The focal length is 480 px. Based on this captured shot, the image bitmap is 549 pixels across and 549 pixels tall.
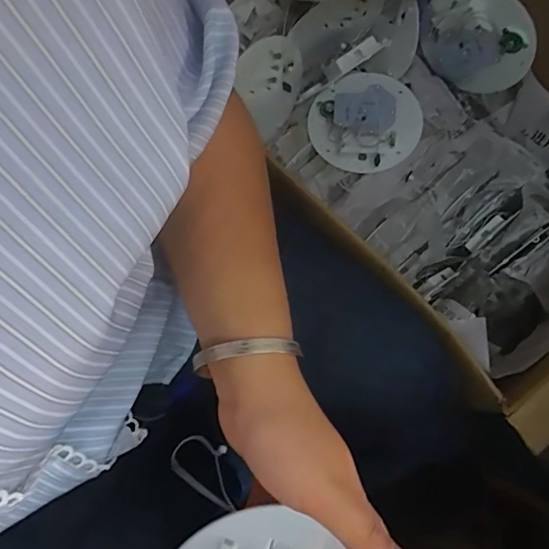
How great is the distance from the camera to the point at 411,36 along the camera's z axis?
604mm

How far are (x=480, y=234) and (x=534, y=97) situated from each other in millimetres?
182

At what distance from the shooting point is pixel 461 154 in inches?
24.95

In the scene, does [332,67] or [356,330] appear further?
[332,67]

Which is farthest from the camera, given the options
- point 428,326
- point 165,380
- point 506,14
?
point 506,14

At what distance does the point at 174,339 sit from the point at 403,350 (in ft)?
0.62

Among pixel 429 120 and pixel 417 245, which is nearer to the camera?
pixel 417 245

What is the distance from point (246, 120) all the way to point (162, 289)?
12.1 cm

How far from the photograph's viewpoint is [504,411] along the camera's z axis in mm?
397

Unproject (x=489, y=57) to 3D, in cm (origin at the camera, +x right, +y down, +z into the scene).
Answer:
(27.1, -27.4, 58.4)

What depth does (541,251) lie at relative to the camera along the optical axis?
1.908 ft

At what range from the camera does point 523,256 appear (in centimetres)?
58.0

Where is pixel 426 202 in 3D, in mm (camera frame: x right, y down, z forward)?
(203, -96, 629)

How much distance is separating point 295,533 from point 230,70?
0.23m

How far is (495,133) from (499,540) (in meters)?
0.55

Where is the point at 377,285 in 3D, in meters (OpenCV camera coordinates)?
(0.091, 0.010, 0.424)

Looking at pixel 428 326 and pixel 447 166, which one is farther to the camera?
pixel 447 166

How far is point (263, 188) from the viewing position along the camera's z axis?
0.28 meters

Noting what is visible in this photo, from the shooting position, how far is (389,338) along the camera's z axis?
409 millimetres

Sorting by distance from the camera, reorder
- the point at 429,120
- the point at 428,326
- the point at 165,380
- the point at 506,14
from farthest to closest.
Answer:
the point at 429,120, the point at 506,14, the point at 428,326, the point at 165,380

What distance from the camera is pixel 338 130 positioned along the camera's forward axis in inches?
24.70

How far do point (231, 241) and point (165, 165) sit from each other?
0.346 feet

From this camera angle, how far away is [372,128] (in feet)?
1.97
